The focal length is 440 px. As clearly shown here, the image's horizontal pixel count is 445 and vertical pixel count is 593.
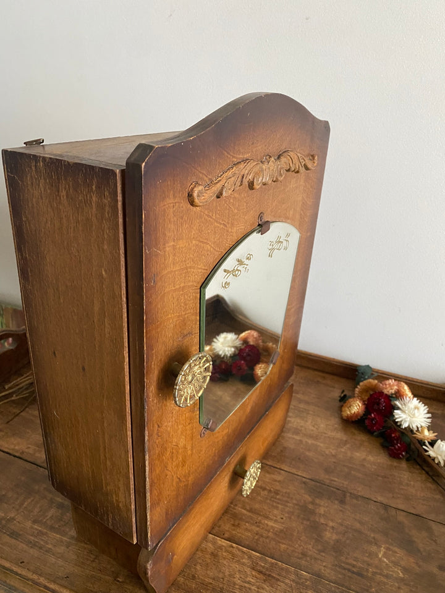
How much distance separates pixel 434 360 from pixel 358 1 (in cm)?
83

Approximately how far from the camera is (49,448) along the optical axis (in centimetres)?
63

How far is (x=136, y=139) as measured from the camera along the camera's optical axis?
624 mm

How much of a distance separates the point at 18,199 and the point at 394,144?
0.78m

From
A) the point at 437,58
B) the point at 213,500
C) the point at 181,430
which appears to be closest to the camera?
the point at 181,430

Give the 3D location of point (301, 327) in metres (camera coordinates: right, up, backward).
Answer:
(0.22, -0.09, -1.22)

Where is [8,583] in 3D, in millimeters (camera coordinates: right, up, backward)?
(-312, -420, -647)

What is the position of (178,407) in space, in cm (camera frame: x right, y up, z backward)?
(-5, -14, -55)

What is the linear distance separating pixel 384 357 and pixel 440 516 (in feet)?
1.43

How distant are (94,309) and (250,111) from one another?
0.91 feet

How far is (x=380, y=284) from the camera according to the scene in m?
1.09

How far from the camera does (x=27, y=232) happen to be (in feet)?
1.63

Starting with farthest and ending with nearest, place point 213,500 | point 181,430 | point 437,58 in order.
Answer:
1. point 437,58
2. point 213,500
3. point 181,430

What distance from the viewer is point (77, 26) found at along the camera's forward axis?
102cm

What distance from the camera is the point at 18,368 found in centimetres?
112

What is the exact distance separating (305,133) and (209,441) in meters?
0.48

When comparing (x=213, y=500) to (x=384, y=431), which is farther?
(x=384, y=431)

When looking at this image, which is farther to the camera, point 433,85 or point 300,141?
point 433,85

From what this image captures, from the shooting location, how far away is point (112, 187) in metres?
0.40

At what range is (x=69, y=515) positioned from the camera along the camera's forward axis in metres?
0.76

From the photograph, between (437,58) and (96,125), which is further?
(96,125)

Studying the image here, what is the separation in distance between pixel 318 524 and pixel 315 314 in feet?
1.81

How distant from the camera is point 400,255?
3.43ft
